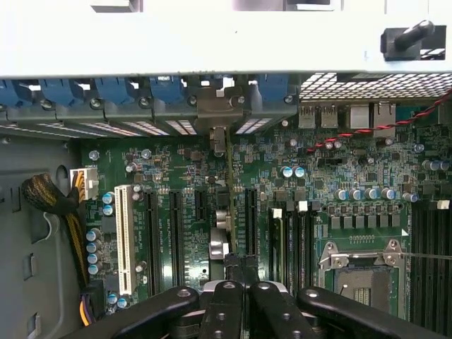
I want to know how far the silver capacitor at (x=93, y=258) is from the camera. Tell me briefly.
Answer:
Relative to the camera, the silver capacitor at (x=93, y=258) sits at a depth of 8.6 inches.
